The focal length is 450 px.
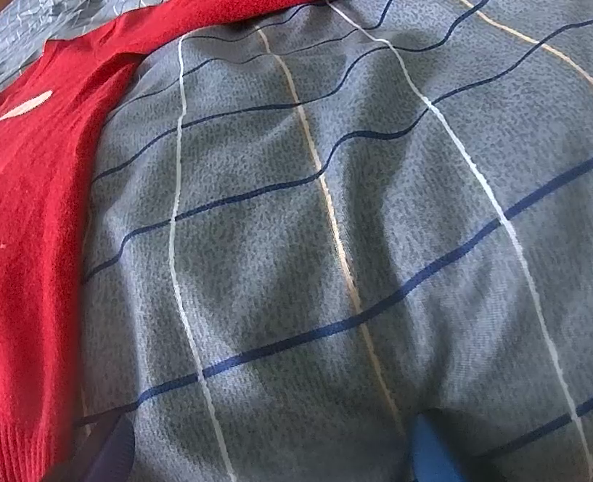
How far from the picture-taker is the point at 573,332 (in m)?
0.09

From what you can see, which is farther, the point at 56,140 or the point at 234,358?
the point at 56,140

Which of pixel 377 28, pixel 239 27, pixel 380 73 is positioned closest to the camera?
pixel 380 73

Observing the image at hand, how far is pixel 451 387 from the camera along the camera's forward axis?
3.71 inches

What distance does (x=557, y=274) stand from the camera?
0.09m

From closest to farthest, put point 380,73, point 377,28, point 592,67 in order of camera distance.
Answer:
point 592,67 → point 380,73 → point 377,28

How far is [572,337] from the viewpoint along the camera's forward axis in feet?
0.28

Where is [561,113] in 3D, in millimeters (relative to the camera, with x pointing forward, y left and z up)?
(112, -79, 40)

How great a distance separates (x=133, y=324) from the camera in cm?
12.6

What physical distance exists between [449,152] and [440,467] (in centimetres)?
8.3

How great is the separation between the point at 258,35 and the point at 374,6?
2.65 inches

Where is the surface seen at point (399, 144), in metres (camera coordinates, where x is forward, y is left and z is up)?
(0.129, -0.031, 0.029)

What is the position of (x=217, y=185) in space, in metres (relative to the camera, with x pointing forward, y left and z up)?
(0.144, 0.026, 0.019)

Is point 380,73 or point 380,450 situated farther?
point 380,73

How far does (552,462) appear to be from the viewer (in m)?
0.08

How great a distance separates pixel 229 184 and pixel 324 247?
0.04 metres

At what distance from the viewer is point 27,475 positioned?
10.1 centimetres

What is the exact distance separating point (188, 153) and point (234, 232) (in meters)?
0.05

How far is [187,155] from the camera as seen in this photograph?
0.16 m

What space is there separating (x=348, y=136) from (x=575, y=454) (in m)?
0.11

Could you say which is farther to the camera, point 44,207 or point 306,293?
point 44,207

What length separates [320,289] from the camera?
0.360 ft
